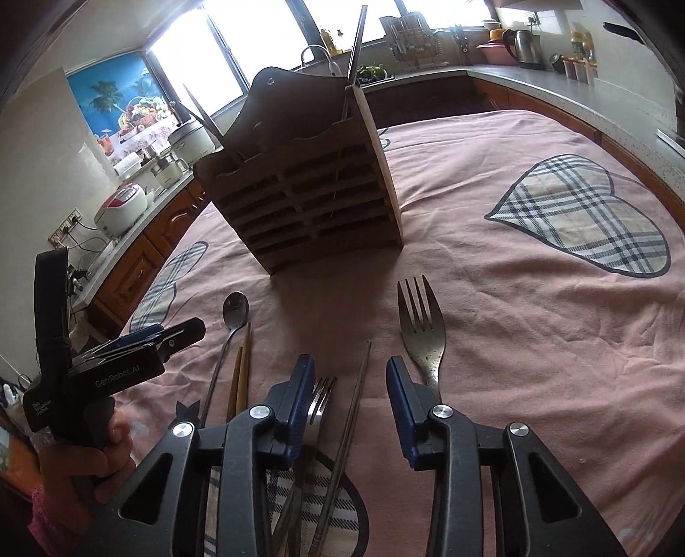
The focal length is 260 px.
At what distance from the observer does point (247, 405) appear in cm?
17.0

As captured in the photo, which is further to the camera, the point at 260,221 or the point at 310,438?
the point at 260,221

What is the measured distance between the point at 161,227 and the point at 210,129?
106.1 cm

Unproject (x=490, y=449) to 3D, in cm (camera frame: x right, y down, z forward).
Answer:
(4.5, 4.9, 6.4)

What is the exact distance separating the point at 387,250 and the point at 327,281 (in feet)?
0.191

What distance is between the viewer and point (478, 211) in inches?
8.51

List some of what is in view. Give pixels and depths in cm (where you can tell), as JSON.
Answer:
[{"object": "spoon", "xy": [235, 310], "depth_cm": 23.6}, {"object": "kettle", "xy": [522, 44]}, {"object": "fork", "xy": [421, 330], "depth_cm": 16.2}]

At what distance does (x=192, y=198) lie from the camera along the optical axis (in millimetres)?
1137

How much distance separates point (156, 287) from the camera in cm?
37.5

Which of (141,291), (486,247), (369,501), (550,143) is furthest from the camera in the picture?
(141,291)

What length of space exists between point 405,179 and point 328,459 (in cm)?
29.8

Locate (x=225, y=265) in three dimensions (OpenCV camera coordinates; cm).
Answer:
(-15.8, -3.7, 31.2)

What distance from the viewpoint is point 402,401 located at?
0.088 metres

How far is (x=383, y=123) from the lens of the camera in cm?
107.9

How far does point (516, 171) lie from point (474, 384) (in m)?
0.253

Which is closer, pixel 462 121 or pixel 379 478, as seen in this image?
pixel 379 478

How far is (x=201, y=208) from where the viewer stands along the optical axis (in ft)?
3.902

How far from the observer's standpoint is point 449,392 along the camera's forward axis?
0.129 meters
